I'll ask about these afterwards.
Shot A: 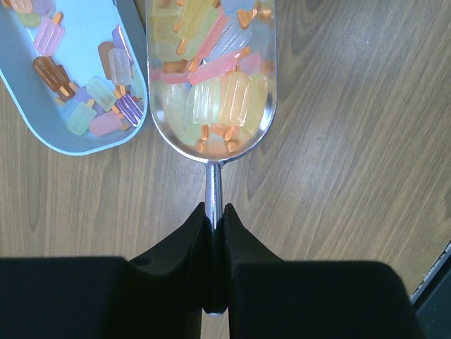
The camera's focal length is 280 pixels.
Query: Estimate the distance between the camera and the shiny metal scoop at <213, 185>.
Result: 4.9 inches
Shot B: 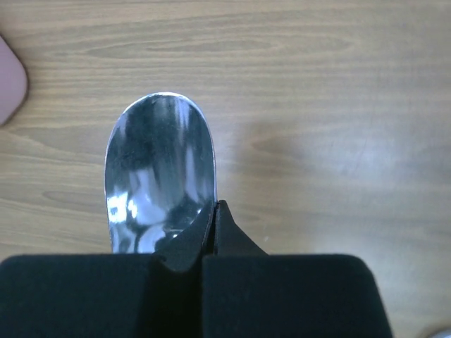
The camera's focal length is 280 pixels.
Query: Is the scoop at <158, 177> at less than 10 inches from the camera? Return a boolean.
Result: true
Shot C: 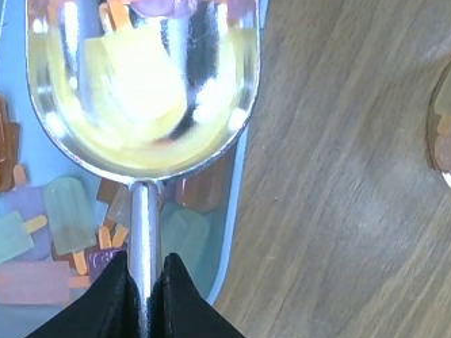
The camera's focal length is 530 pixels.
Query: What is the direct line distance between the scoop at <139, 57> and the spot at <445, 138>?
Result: 4.9 inches
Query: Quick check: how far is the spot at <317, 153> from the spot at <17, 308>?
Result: 4.9 inches
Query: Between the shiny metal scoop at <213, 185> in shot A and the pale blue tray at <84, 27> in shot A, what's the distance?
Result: 7.2 inches
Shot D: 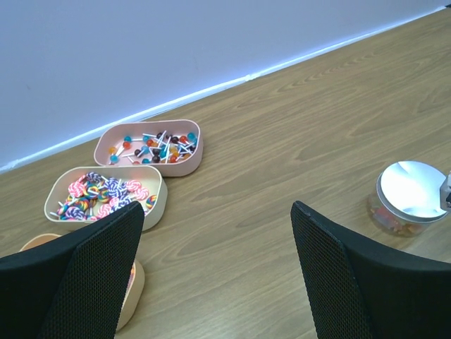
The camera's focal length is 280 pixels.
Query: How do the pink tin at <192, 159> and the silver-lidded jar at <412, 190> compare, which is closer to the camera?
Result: the silver-lidded jar
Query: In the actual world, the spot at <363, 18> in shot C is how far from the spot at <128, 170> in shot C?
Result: 4.9 inches
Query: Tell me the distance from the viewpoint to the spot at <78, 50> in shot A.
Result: 8.6 inches
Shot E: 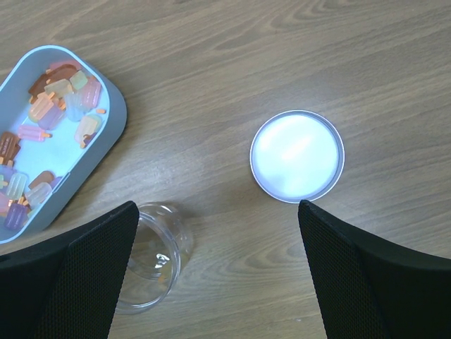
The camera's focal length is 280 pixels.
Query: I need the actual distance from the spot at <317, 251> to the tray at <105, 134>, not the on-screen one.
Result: 8.2 inches
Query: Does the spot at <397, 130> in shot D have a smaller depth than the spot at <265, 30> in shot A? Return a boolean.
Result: false
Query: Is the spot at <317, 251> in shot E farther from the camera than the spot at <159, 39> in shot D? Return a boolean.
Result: false
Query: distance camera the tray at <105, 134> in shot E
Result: 9.7 inches
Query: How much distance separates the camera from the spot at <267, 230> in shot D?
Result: 15.9 inches
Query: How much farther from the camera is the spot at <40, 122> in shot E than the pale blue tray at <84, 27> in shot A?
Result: 2.6 inches
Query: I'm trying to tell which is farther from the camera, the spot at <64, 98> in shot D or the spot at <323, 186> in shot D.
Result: the spot at <64, 98> in shot D
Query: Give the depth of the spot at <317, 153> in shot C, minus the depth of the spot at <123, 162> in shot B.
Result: 2.7 inches
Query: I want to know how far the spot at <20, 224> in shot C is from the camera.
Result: 7.2 inches
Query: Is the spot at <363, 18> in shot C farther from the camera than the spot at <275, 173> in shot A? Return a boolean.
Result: false
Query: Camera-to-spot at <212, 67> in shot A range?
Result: 4.6 inches
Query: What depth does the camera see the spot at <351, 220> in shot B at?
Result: 10.1 inches
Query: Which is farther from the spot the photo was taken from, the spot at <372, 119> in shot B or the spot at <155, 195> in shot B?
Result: the spot at <372, 119> in shot B
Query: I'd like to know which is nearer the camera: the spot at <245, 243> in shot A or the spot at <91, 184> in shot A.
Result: the spot at <245, 243> in shot A
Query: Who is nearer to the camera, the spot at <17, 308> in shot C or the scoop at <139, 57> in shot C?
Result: the scoop at <139, 57> in shot C
